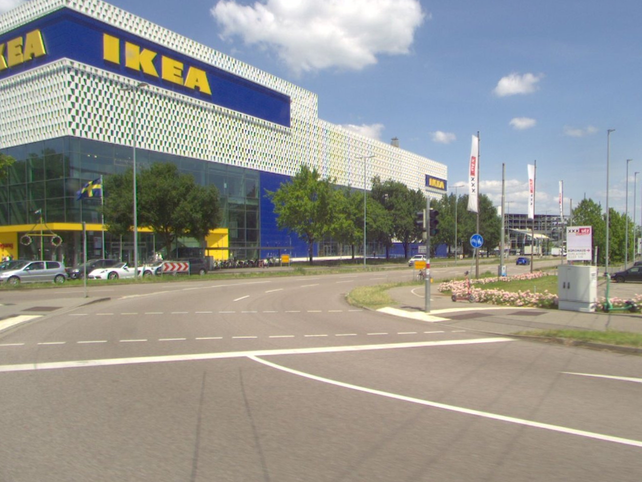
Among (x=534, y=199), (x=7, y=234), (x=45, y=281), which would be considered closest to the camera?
(x=45, y=281)

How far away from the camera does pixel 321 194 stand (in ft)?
229

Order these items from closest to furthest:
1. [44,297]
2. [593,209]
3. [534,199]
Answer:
[44,297], [534,199], [593,209]

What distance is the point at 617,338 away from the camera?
854cm

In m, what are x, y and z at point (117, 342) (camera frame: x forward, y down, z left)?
(9.91, 1.89, 3.89)

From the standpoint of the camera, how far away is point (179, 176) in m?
55.8

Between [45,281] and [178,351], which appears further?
[45,281]

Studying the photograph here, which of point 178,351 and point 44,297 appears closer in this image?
point 178,351

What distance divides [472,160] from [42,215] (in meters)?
45.0

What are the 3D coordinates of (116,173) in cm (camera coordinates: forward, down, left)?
(5096, -627, 1987)

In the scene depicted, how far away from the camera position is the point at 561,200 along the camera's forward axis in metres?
59.7

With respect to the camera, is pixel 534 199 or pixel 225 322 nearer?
pixel 225 322

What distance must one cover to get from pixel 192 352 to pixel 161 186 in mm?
42685

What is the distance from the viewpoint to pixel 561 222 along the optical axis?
59363 millimetres

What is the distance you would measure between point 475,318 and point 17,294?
2028 cm

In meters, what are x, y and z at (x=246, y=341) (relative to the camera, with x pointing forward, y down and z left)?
(10.02, 1.94, 1.48)

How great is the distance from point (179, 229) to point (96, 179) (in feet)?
39.7

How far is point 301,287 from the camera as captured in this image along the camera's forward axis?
3182 centimetres

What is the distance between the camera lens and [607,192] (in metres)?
42.9

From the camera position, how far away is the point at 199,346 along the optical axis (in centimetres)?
936

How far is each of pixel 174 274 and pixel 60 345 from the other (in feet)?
87.2

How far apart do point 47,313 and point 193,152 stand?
63.7m

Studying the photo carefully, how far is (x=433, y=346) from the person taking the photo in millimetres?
9058
